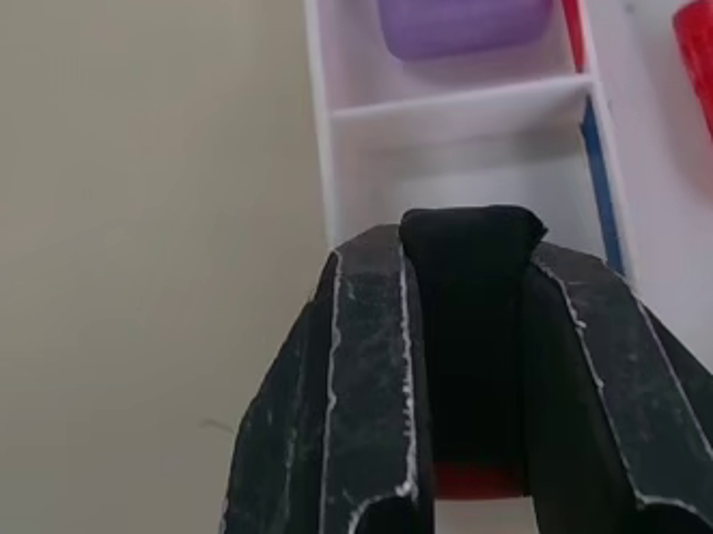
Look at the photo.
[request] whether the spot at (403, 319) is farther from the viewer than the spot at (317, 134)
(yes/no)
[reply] No.
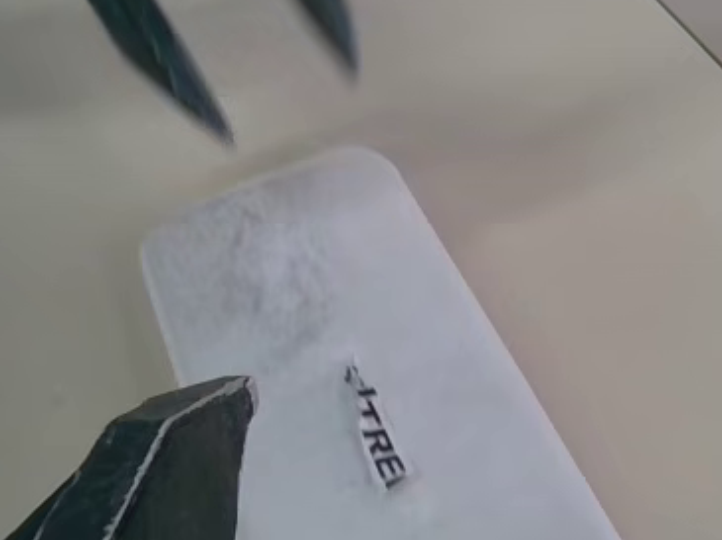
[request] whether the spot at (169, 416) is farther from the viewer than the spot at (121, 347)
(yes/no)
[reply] No.
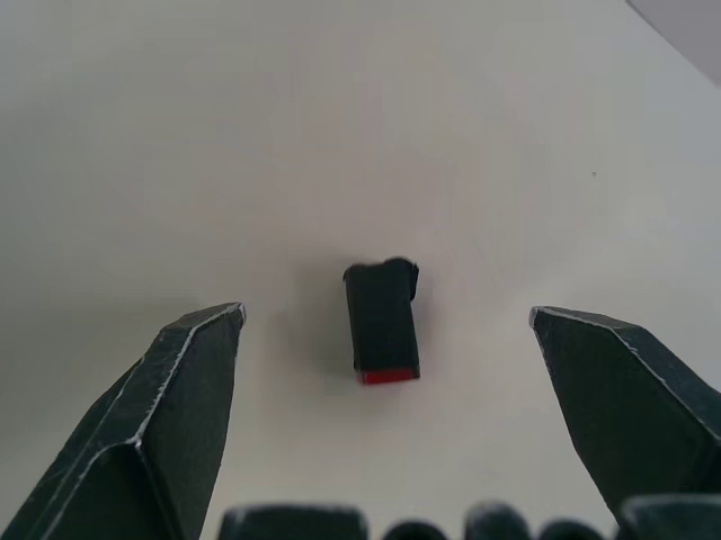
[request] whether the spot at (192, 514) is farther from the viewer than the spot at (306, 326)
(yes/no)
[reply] No.
